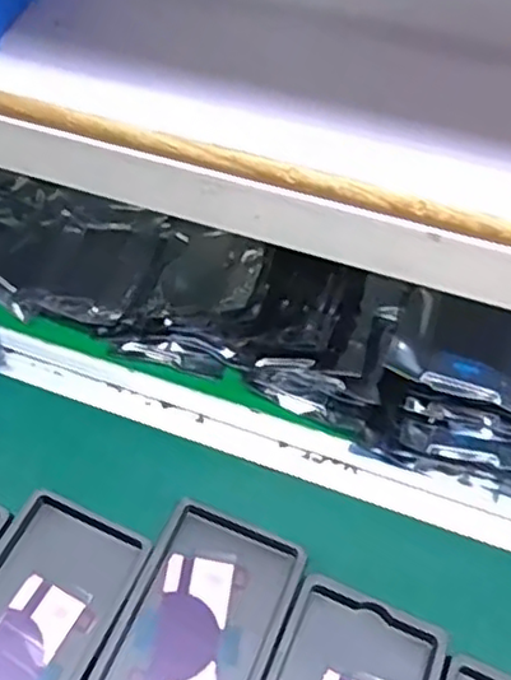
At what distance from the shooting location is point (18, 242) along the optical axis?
0.673 m

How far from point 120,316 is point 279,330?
0.413ft

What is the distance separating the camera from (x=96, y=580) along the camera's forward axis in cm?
47.8

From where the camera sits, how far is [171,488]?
56.2 cm

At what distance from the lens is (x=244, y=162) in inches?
16.11

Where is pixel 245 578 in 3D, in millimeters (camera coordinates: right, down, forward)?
(-7, 155, 491)

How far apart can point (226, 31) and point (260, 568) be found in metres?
0.345

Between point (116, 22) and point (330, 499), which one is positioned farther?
point (330, 499)

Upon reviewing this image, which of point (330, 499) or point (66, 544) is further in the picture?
point (330, 499)

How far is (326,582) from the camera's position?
0.485 meters

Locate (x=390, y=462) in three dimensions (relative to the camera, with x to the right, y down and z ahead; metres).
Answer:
(0.095, 0.088, 0.556)

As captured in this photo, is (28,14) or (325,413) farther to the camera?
(325,413)

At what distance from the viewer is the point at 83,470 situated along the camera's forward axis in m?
0.568

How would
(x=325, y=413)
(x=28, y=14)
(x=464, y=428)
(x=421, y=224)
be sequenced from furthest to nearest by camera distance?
(x=325, y=413), (x=464, y=428), (x=28, y=14), (x=421, y=224)

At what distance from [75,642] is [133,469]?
5.69 inches

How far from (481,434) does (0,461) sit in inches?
13.60

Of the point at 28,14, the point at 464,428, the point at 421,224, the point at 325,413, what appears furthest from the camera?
the point at 325,413

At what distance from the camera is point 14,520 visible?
0.491 m

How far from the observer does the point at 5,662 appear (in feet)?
1.460

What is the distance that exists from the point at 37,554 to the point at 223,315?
0.704 ft

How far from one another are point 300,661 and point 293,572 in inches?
2.11

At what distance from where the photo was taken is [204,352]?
1.968 ft

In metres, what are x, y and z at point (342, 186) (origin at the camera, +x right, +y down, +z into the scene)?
(0.043, -0.078, 0.402)
